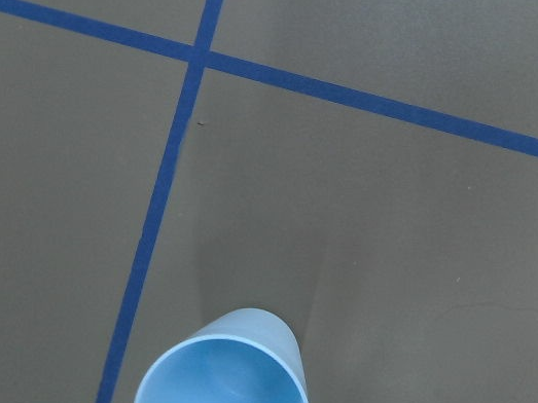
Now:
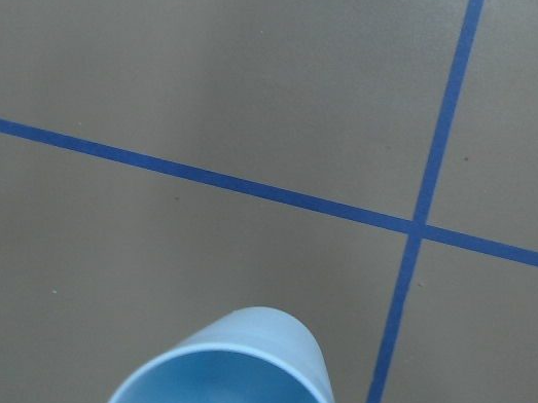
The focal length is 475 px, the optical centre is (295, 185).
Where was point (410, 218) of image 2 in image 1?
[192, 43]
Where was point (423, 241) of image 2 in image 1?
[205, 70]
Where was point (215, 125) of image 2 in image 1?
out of view
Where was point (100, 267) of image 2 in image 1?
out of view
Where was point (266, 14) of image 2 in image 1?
out of view
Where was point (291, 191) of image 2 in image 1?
[56, 9]
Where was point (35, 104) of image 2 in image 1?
out of view
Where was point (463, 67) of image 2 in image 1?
out of view
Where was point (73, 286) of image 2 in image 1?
out of view
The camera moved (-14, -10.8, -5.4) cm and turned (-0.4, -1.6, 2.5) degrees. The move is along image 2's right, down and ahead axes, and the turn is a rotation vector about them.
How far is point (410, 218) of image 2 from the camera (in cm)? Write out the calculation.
Same point in image 1: (192, 43)
Lens distortion: small
Without the rotation = (192, 43) rotated by (0.4, 1.6, -2.5) degrees = (199, 45)
Parallax in x = 199 - 410 = -211 px
Pixels from centre = 199 - 295 = -96 px
Depth = (focal length × move right - pixels from centre × move ahead) / parallax = (475 × (-14) - (-96) × (-5.4)) / (-211) = (-6650 - 518.4) / (-211) = -7168.4 / (-211) = 34.0 cm
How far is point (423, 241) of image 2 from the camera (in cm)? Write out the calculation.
Same point in image 1: (205, 70)
Lens distortion: small
Without the rotation = (205, 70) rotated by (0.4, 1.6, -2.5) degrees = (214, 71)
Parallax in x = 214 - 423 = -209 px
Pixels from centre = 214 - 295 = -81 px
Depth = (focal length × move right - pixels from centre × move ahead) / parallax = (475 × (-14) - (-81) × (-5.4)) / (-209) = (-6650 - 437.4) / (-209) = -7087.4 / (-209) = 33.9 cm
